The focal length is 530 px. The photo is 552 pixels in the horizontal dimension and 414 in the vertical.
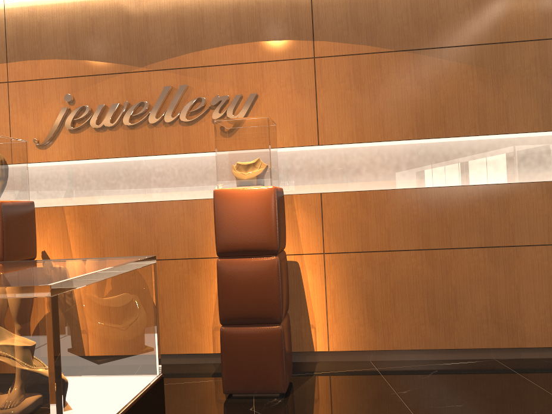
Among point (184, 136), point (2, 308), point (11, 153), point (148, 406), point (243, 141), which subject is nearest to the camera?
point (2, 308)

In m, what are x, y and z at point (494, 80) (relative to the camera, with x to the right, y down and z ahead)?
(1.79, -1.04, 4.29)

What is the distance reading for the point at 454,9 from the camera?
170 inches

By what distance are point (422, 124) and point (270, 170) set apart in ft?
4.80

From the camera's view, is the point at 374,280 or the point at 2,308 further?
the point at 374,280

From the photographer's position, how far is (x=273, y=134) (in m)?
3.93

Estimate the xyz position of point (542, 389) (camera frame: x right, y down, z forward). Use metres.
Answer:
(1.84, 1.26, 3.63)

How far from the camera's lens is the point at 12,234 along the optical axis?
4.11m

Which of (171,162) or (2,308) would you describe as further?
(171,162)

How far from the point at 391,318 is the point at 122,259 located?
10.7ft

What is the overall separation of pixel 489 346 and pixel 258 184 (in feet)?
7.70

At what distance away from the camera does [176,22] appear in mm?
4632

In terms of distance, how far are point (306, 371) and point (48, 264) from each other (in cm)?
313

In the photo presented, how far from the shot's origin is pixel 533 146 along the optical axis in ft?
14.0

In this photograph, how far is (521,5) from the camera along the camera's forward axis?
14.0 ft

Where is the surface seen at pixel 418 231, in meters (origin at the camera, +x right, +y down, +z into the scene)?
(1.18, 0.20, 4.38)

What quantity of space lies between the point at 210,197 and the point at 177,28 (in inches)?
59.0

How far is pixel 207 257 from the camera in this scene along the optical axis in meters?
4.61

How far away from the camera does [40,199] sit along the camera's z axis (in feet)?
15.8

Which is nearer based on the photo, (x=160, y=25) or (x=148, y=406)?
(x=148, y=406)

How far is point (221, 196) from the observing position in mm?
3764

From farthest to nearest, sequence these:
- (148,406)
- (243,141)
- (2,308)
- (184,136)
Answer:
1. (184,136)
2. (243,141)
3. (148,406)
4. (2,308)

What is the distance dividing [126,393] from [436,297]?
11.3 feet
